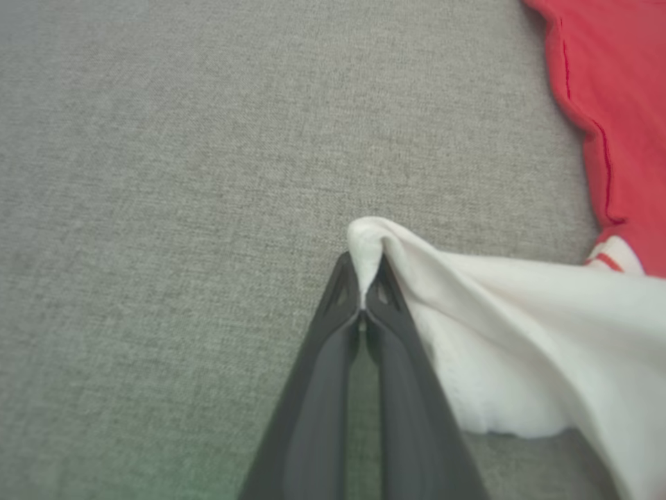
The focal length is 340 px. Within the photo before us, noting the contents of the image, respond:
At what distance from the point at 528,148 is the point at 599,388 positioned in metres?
0.090

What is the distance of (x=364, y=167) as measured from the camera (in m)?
0.124

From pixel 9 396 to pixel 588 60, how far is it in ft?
0.858

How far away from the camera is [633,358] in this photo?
0.283ft

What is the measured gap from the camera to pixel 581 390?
8.4cm

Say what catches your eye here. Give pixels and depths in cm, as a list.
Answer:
- white fabric (528, 327): 8.8 cm

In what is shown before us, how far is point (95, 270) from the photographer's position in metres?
0.105

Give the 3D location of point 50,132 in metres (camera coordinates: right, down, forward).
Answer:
(-0.112, -0.046, 0.132)

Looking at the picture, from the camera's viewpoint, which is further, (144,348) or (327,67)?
(327,67)

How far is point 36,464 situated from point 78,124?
0.119 m

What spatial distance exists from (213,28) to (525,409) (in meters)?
0.210

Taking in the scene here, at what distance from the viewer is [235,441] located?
8.6 cm

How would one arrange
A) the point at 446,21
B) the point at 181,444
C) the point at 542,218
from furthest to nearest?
1. the point at 446,21
2. the point at 542,218
3. the point at 181,444

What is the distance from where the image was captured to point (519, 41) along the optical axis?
17.1cm

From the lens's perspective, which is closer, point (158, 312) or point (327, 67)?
point (158, 312)

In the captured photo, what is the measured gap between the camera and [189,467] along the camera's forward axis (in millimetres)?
83

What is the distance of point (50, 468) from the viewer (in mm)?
83

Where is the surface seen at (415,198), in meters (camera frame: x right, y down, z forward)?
(0.029, -0.018, 0.118)
